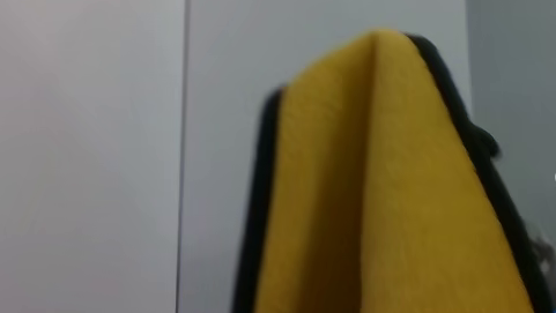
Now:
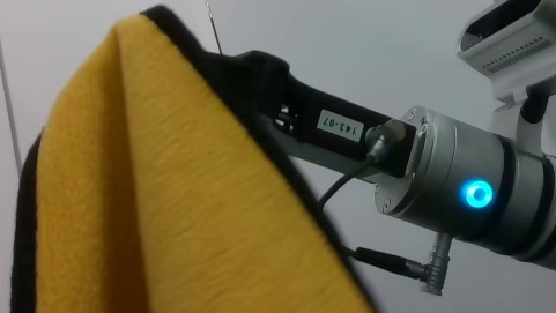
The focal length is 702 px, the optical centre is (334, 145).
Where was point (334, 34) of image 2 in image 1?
[305, 8]
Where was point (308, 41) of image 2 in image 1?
[277, 6]
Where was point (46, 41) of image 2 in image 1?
out of view
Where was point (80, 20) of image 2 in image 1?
out of view
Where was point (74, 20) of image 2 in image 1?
out of view
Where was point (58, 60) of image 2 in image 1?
out of view
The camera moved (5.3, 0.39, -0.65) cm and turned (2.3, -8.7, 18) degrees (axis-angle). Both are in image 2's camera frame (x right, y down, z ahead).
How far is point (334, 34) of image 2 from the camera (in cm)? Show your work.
Same point in image 1: (305, 8)
Lens distortion: small
With the camera's turn undone = (305, 8) rotated by (-2.3, 8.7, -18) degrees = (374, 35)
Shift in x = 374 - 334 = 40 px
Pixels from centre = 374 - 334 = 40 px
Depth = (focal length * move right - pixels from centre * move ahead) / shift = (702 * 5.3 - 40 * (-0.65)) / 40 = (3720.6 - (-26)) / 40 = 3746.6 / 40 = 93.7 cm
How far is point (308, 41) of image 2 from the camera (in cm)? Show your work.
Same point in image 1: (277, 6)
Lens distortion: small
With the camera's turn undone = (277, 6) rotated by (-2.3, 8.7, -18) degrees = (347, 43)
Shift in x = 347 - 308 = 39 px
Pixels from centre = 347 - 334 = 13 px
Depth = (focal length * move right - pixels from centre * move ahead) / shift = (702 * 5.3 - 13 * (-0.65)) / 39 = (3720.6 - (-8.45)) / 39 = 3729.05 / 39 = 95.6 cm
